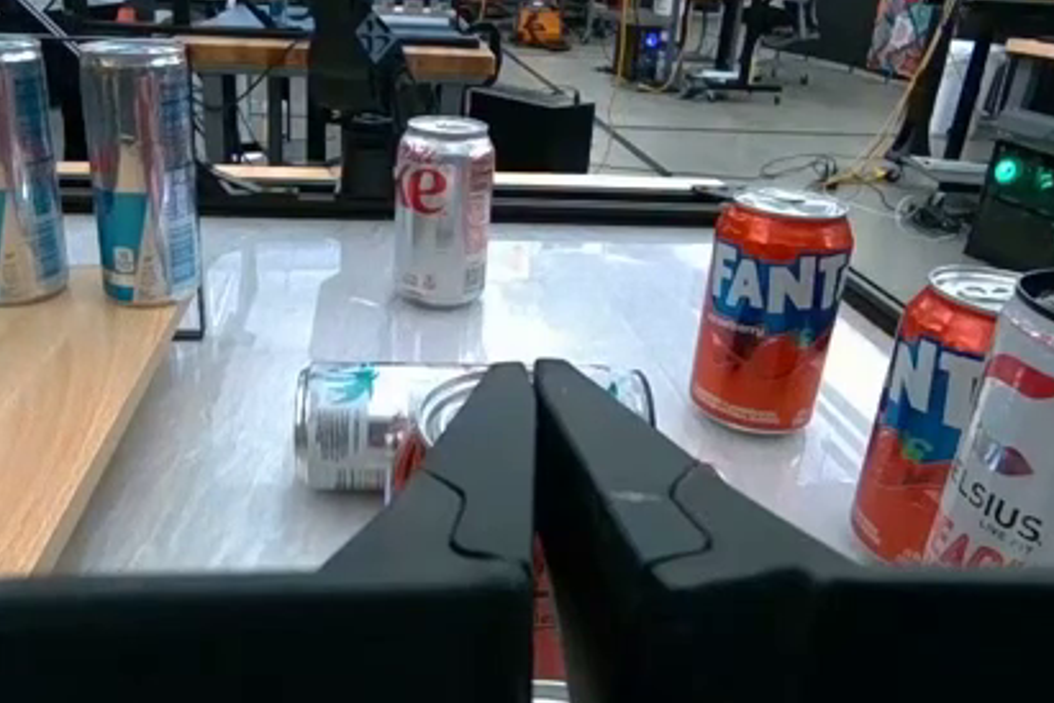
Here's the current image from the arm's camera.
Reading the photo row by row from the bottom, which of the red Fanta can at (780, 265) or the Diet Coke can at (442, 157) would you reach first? The red Fanta can.
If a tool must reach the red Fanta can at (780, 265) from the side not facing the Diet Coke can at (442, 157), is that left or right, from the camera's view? Right.
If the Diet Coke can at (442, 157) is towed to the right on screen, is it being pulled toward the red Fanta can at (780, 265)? Yes.
